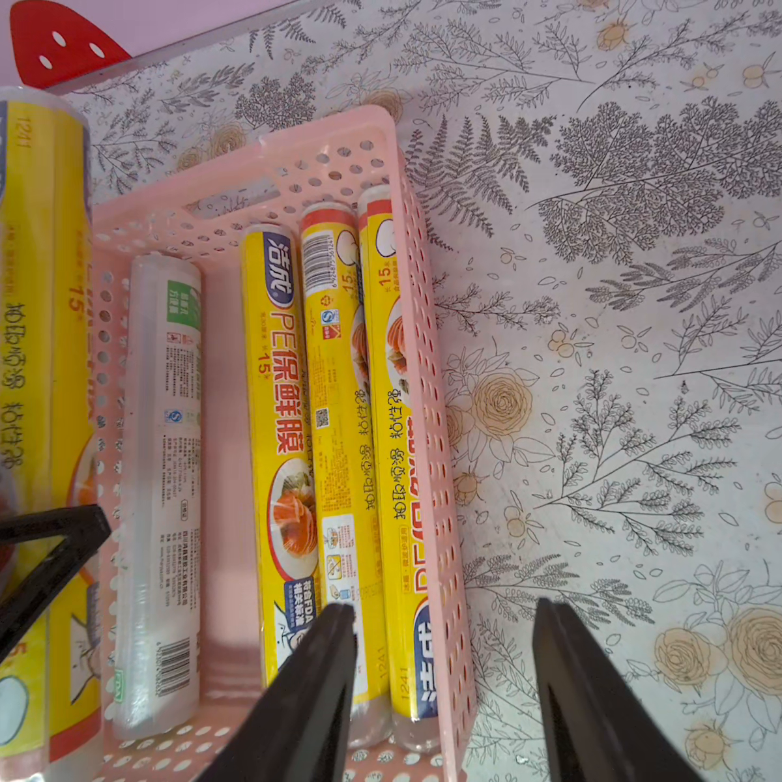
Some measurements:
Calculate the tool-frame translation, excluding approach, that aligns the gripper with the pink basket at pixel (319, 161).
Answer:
7.4 centimetres to the left, 8.2 centimetres up
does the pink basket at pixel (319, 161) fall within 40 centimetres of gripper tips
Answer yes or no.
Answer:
Yes
